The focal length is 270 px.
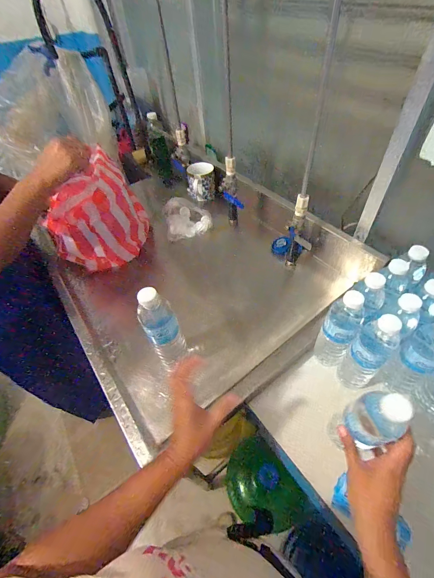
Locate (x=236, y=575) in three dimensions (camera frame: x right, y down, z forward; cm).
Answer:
(1.9, 28.3, 27.2)

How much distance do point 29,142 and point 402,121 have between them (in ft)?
3.880

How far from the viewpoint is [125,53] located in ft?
4.104

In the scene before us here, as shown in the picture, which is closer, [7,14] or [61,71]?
[61,71]

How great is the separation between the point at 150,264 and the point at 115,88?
736mm

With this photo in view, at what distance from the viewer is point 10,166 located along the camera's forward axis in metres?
1.041

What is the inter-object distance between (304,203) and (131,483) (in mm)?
579

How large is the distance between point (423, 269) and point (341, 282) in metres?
0.190

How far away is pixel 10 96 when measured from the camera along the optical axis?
34.76 inches

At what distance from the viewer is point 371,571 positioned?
0.980ft

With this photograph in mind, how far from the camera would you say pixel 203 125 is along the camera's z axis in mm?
990

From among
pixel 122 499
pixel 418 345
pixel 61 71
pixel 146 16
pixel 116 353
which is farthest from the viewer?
pixel 146 16

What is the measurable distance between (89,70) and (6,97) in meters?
0.275

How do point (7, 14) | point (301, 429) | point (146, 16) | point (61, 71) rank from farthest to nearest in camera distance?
point (146, 16), point (7, 14), point (61, 71), point (301, 429)

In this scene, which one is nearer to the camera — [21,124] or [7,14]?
[21,124]

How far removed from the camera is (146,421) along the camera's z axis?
50.3 cm

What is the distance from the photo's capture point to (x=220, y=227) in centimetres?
85.0

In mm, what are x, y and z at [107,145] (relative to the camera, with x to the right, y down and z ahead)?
(-398, -521, 1000)

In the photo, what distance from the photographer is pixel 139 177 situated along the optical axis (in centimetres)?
130.2

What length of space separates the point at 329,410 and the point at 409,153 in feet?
1.622

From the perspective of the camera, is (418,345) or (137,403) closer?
(418,345)

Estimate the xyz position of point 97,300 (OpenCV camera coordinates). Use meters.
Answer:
(-0.313, 0.030, 0.726)

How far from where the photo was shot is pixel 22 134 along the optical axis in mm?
986
